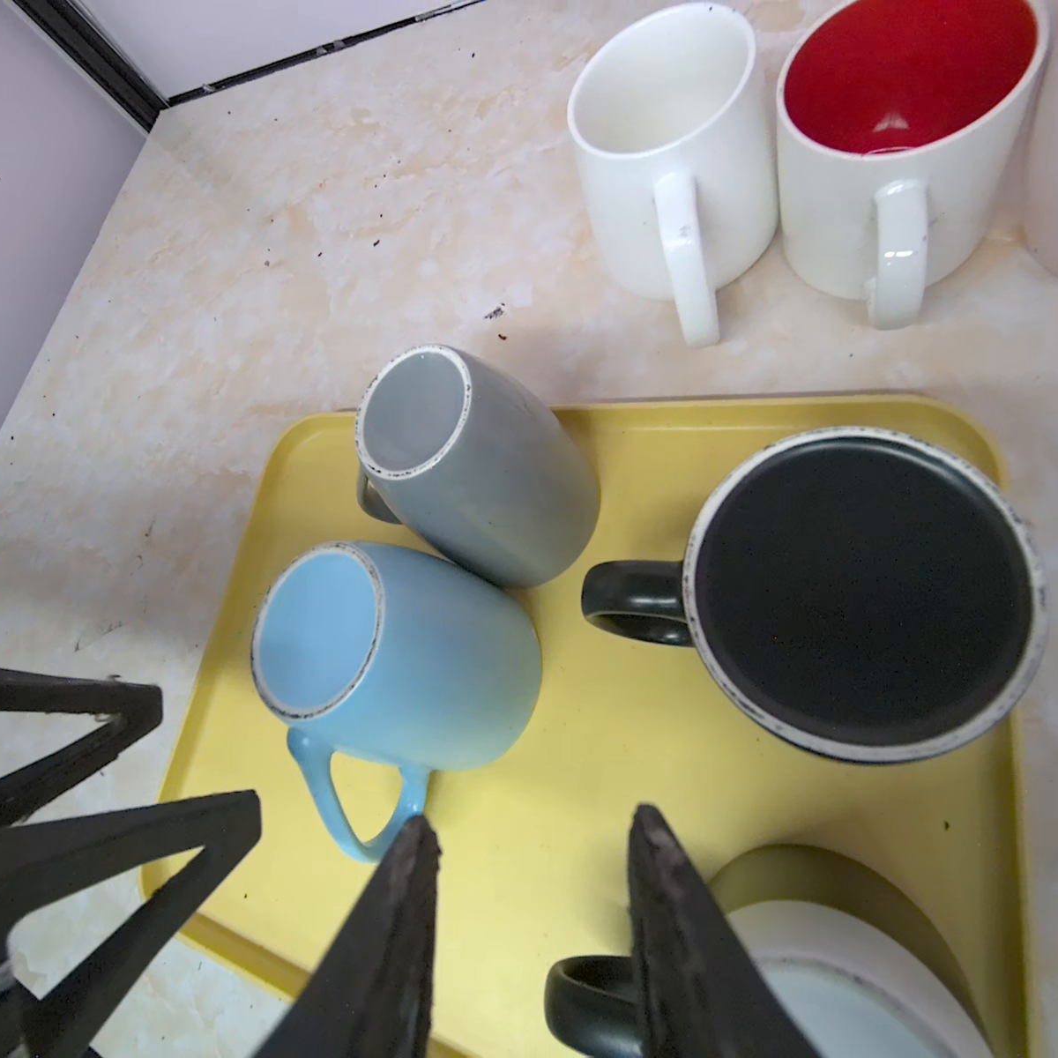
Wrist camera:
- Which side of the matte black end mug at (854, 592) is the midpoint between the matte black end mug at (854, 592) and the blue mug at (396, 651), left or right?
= left
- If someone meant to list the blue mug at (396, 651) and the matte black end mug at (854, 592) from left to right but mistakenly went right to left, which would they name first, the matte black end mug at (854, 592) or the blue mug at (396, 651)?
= the matte black end mug
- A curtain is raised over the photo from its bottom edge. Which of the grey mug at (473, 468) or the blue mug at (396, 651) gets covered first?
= the blue mug
